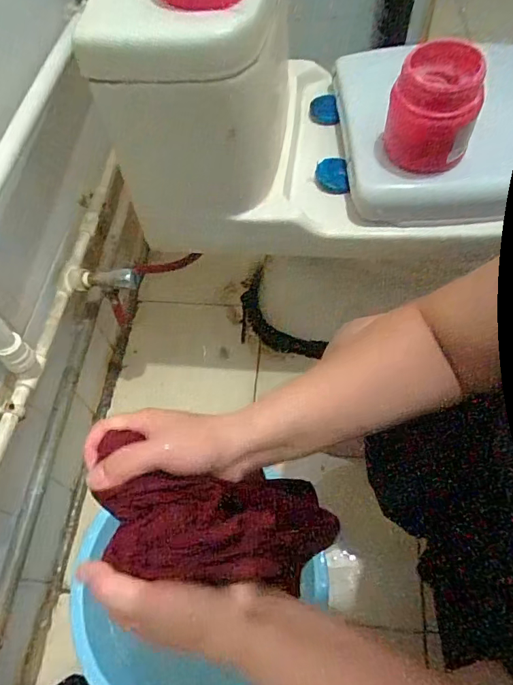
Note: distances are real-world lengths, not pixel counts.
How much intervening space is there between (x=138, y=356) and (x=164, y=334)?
81mm

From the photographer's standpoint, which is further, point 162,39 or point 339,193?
point 339,193

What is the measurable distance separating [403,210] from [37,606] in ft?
2.698

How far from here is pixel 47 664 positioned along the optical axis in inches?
28.13

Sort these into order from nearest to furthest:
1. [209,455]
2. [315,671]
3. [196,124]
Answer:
[315,671] → [209,455] → [196,124]

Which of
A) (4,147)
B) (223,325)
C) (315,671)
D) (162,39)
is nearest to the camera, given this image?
(315,671)

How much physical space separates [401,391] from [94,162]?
26.54 inches

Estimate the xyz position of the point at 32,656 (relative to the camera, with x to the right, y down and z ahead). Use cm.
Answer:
(-34.8, 48.9, 71.0)

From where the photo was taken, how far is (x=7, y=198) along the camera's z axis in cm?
77.6

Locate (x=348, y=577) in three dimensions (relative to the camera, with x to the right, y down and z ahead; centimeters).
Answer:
(15.1, 38.5, 74.7)

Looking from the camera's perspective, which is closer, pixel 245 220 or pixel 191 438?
pixel 191 438

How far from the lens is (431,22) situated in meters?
1.126

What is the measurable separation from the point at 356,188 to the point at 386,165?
49 millimetres

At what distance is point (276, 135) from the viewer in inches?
29.50

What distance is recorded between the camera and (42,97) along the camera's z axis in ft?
2.209

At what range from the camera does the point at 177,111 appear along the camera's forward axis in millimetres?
517

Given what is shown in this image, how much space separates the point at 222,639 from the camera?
280 millimetres

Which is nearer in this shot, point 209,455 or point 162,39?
point 209,455

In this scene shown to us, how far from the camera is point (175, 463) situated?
1.074 feet

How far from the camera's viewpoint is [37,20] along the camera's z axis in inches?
30.85

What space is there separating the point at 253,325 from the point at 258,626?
74.0cm

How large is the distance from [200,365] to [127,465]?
2.230 feet

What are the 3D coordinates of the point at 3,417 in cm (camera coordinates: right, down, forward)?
(-32.9, 9.8, 59.3)
